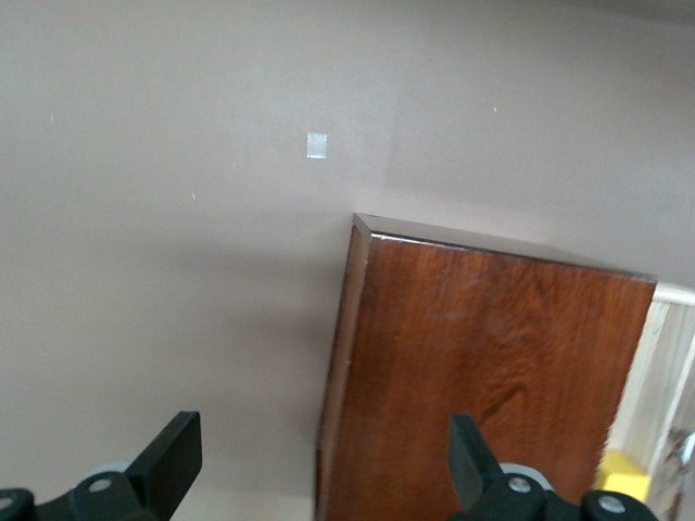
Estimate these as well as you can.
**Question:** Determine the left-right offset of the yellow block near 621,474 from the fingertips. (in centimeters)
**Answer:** For the yellow block near 621,474: 30.3 centimeters right.

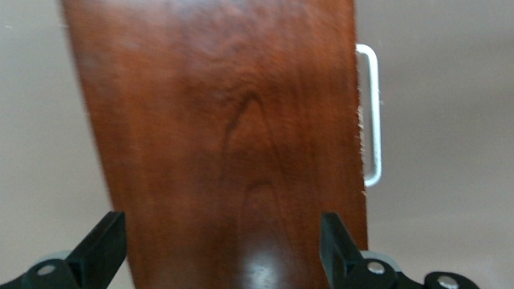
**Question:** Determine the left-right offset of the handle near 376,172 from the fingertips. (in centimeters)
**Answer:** For the handle near 376,172: 22.8 centimeters right.

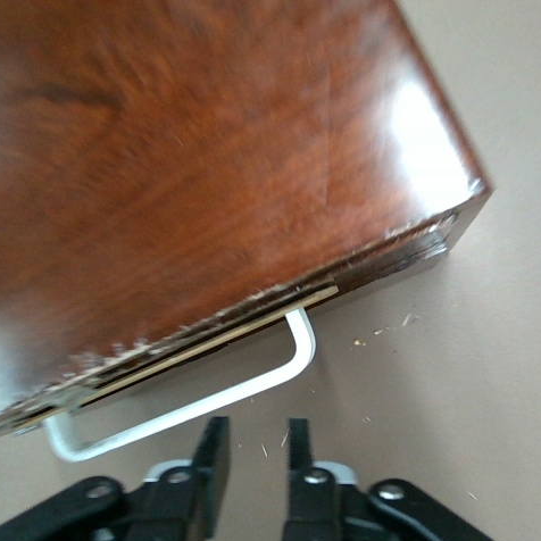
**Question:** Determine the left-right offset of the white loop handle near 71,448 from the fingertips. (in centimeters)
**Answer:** For the white loop handle near 71,448: 11.1 centimeters left.

